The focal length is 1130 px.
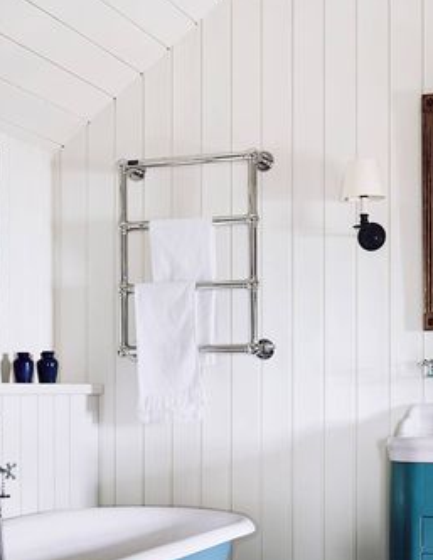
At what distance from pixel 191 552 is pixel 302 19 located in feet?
6.44

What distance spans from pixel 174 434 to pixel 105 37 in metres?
1.41

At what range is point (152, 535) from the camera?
374 centimetres

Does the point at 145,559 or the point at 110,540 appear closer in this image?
the point at 145,559

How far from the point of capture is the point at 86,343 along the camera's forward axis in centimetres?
423

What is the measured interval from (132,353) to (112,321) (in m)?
0.19

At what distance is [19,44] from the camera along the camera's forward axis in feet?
12.0

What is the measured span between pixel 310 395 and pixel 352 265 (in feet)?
1.54

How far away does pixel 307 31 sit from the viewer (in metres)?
4.05

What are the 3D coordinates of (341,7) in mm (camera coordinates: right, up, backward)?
(435, 946, -4013)

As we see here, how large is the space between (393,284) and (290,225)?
1.41 feet

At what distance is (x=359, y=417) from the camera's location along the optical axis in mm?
3820

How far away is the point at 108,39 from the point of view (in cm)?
394

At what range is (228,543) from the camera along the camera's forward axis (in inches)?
135

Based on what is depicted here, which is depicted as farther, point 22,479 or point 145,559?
point 22,479

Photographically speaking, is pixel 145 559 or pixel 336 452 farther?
pixel 336 452

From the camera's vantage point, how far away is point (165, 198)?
13.7ft

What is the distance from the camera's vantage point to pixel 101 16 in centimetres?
381

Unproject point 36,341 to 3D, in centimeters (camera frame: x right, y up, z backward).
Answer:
(-66, -23, -415)

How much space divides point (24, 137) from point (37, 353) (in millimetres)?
782

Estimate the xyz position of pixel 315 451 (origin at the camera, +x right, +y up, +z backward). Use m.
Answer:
(0.34, -0.59, -3.88)
